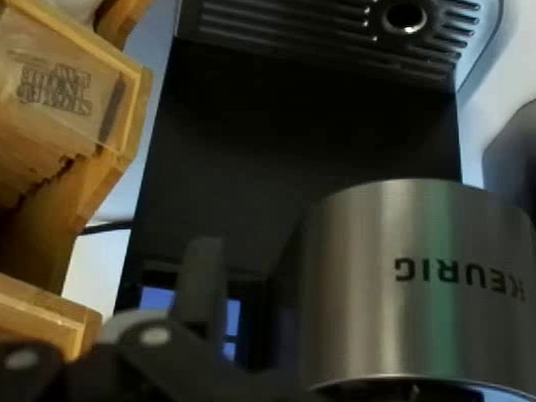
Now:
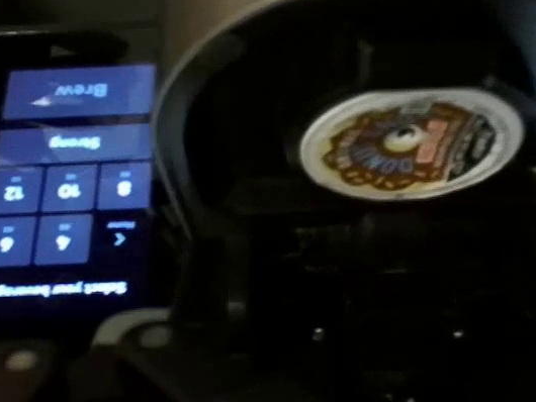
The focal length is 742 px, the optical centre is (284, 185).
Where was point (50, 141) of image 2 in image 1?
hidden
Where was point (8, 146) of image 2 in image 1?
hidden
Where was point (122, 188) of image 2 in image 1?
hidden
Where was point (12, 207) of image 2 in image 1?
hidden
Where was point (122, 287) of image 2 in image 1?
out of view
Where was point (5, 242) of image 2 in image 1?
out of view
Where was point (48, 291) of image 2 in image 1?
out of view
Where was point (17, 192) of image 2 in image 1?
hidden
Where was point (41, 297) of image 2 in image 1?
out of view
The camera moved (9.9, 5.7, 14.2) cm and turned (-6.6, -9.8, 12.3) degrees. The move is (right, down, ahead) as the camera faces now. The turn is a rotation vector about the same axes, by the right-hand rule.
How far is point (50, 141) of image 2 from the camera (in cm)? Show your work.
In image 1: hidden, so can't triangulate
Depth ~ 24.9 cm
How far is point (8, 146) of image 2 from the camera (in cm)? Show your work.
In image 1: hidden, so can't triangulate
Depth ~ 24.8 cm
